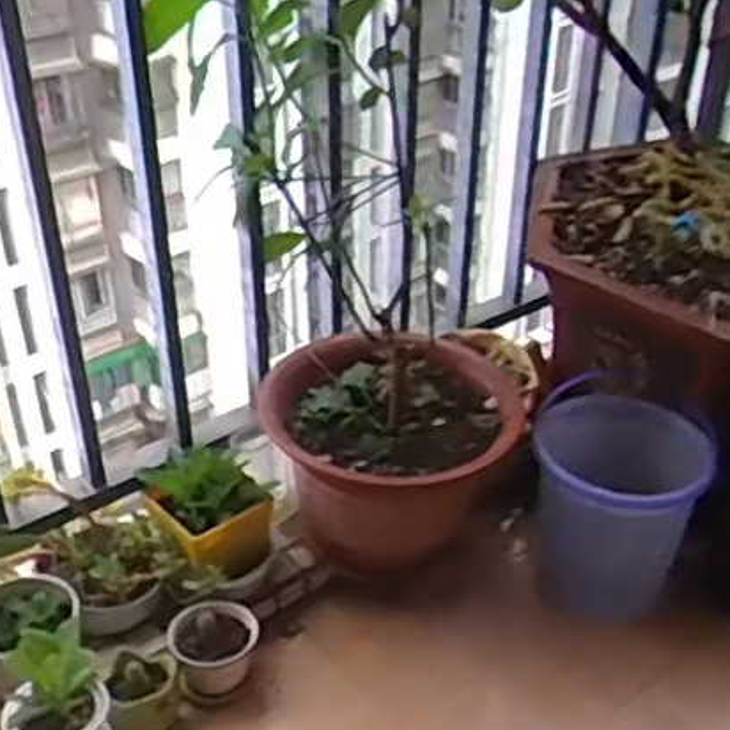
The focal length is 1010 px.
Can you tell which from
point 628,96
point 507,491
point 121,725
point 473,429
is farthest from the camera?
point 507,491

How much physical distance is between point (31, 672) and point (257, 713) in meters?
0.27

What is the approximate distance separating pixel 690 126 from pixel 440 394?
50.4 centimetres

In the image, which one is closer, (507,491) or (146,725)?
(146,725)

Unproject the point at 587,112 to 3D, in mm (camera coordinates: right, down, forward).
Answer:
(309, -350, 1410)

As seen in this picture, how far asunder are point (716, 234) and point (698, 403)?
0.23 metres

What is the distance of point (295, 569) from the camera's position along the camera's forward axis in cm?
126.4

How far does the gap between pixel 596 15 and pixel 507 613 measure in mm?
764

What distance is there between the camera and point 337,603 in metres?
1.26

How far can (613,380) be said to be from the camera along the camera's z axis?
122.4 centimetres

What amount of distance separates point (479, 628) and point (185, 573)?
359mm

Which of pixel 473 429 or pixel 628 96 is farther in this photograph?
pixel 628 96

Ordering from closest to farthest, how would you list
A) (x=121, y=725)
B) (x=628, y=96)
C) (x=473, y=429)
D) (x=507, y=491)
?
(x=121, y=725), (x=473, y=429), (x=628, y=96), (x=507, y=491)

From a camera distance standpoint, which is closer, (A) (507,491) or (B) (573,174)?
(B) (573,174)

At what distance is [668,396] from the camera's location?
3.976 ft

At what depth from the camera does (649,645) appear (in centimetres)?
123.7

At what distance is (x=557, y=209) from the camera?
4.211 ft

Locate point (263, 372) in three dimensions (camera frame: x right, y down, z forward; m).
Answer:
(-0.127, 0.011, 1.262)

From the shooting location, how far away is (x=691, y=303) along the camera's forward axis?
115.9 cm

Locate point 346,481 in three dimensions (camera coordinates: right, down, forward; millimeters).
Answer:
(-21, 131, 1129)

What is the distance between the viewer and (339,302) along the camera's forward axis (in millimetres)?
1220

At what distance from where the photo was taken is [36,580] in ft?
3.66

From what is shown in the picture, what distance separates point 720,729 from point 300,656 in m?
0.50
